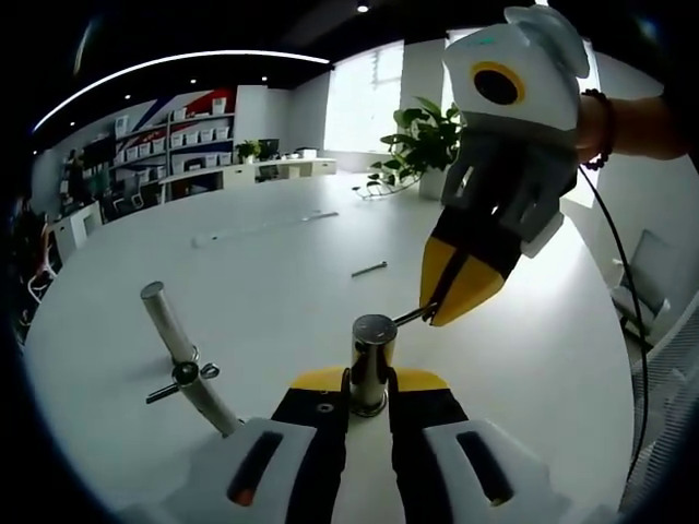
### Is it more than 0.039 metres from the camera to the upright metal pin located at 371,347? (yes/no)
Yes

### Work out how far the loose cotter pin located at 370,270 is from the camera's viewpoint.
Around 0.274 metres

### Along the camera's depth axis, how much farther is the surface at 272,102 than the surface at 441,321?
Around 4.132 metres

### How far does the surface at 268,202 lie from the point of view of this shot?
Around 0.550 metres

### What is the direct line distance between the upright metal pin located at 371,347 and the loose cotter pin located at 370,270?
Around 0.182 metres

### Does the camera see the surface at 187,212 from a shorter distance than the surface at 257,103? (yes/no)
Yes

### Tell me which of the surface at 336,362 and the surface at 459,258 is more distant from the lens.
The surface at 336,362

